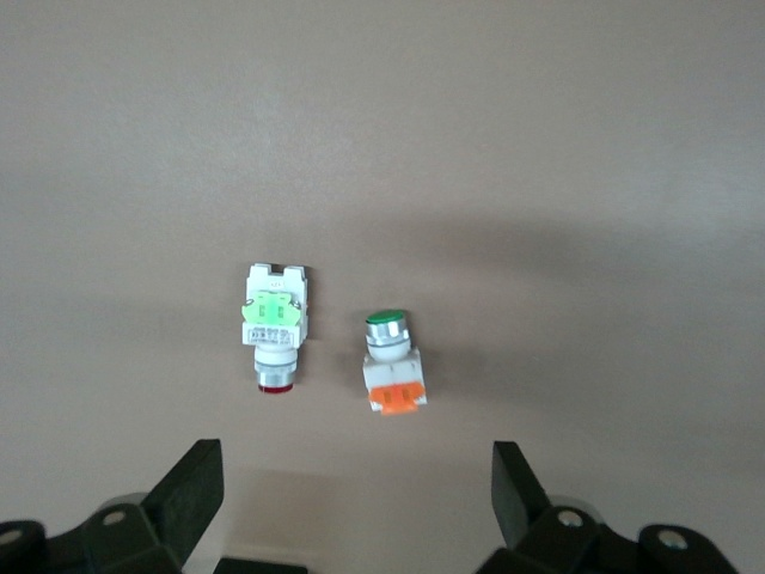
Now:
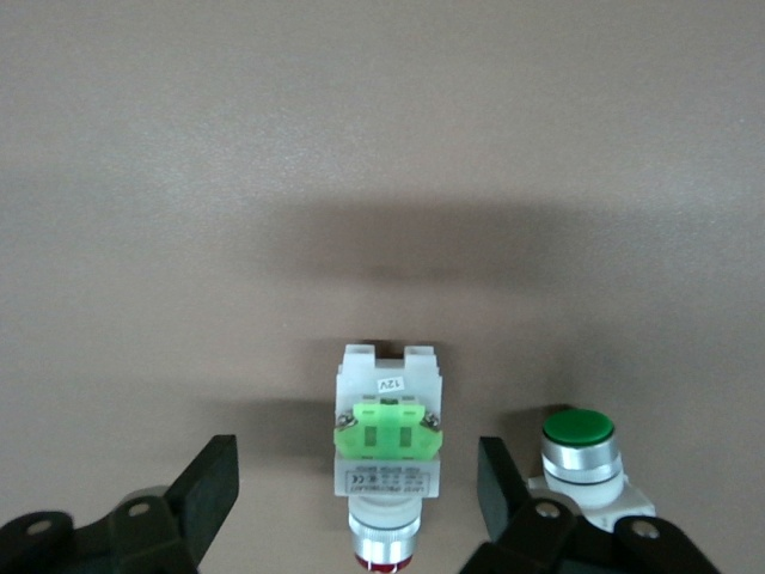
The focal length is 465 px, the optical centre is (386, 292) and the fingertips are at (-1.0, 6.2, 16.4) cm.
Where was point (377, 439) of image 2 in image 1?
[265, 312]
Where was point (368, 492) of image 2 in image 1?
[260, 342]
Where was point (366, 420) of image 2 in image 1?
[259, 301]
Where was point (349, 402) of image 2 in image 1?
[251, 292]
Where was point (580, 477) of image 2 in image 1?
[383, 342]
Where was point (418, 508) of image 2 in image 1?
[294, 357]
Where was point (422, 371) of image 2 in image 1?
[293, 277]
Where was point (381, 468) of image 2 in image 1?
[267, 329]
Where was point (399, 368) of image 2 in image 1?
[281, 276]
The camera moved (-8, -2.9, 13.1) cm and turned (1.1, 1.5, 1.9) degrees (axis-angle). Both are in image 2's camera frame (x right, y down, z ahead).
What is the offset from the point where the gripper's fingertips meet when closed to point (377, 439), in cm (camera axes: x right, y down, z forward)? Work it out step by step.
Same point in image 1: (265, 312)
Lens distortion: small
Without the rotation = (265, 312) rotated by (-1.1, -1.5, -1.9) degrees = (253, 325)
Parallax in x = 253 - 377 = -124 px
Pixels from centre = 253 - 386 = -133 px
Depth = (focal length * move right - pixels from centre * move ahead) / parallax = (465 * (-8) - (-133) * 13.1) / (-124) = (-3720 - (-1742.3)) / (-124) = -1977.7 / (-124) = 15.9 cm
Right of the camera = (x - centre x) * depth / focal length = (377 - 386) * 15.9 / 465 = -0.3 cm
Down from the camera = (y - centre y) * depth / focal length = (439 - 292) * 15.9 / 465 = 5.0 cm
Offset = (right, down, depth) - fingertips = (-0.3, 5.0, 15.9) - (-1.0, 6.2, 16.4) = (0.7, -1.2, -0.5) cm
Between the fingers? maybe
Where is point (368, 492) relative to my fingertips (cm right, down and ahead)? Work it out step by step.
Same point in image 1: (260, 342)
Lens distortion: small
Without the rotation = (260, 342) rotated by (-1.1, -1.5, -1.9) degrees = (248, 356)
Parallax in y = 356 - 492 = -136 px
Pixels from centre = 356 - 292 = 64 px
Depth = (focal length * move down - pixels from centre * move ahead) / parallax = (465 * (-2.9) - 64 * 13.1) / (-136) = (-1348.5 - 838.4) / (-136) = -2186.9 / (-136) = 16.1 cm
Right of the camera = (x - centre x) * depth / focal length = (368 - 386) * 16.1 / 465 = -0.6 cm
Down from the camera = (y - centre y) * depth / focal length = (492 - 292) * 16.1 / 465 = 6.9 cm
Offset = (right, down, depth) - fingertips = (-0.6, 6.9, 16.1) - (-1.0, 6.2, 16.4) = (0.4, 0.7, -0.3) cm
Between the fingers? yes
